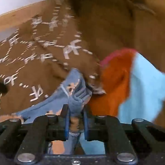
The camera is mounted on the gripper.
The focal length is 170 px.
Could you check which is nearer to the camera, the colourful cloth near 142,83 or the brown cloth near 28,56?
colourful cloth
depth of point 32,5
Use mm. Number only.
503
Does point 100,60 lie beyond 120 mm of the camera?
Yes.
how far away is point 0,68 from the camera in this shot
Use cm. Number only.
33.4
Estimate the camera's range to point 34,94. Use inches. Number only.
11.0
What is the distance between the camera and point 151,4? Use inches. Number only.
16.2
